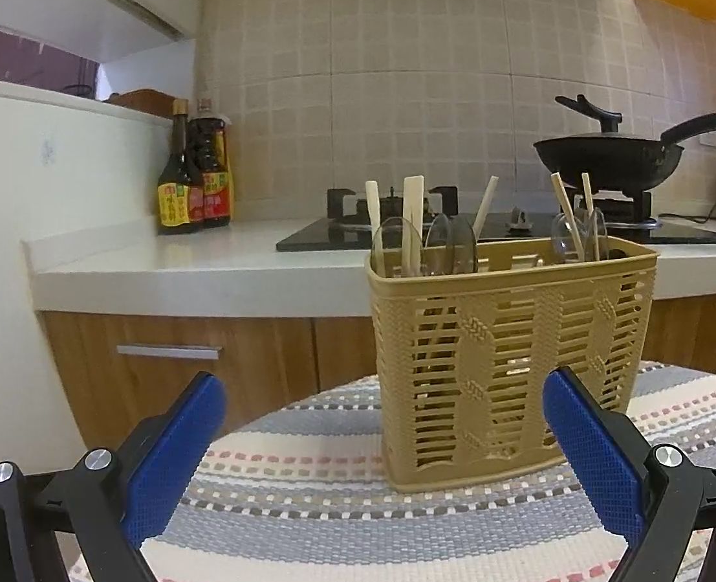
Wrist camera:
From where this photo was taken, how far away is the spot at pixel x=89, y=83? Give it in inches. Format: JSON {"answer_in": 33.8}
Is it the spot at pixel x=604, y=498 or the spot at pixel x=428, y=310 that's farther from the camera? Format: JSON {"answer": "spot at pixel x=428, y=310"}
Tell me the distance from the viewpoint to the spot at pixel x=407, y=443. Give it in inches. Format: JSON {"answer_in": 9.0}
